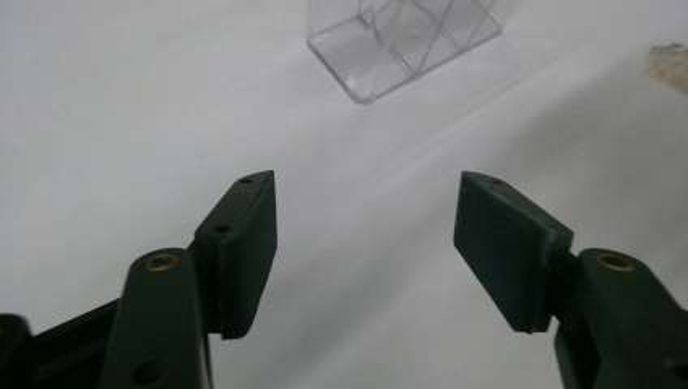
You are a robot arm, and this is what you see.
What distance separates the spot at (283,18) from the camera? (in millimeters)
217 millimeters
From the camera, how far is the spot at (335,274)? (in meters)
0.16 meters
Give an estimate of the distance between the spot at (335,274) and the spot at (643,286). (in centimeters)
12 centimeters
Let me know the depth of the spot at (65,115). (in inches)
7 inches
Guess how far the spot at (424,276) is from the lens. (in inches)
7 inches
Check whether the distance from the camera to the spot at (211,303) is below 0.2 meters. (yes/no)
Yes
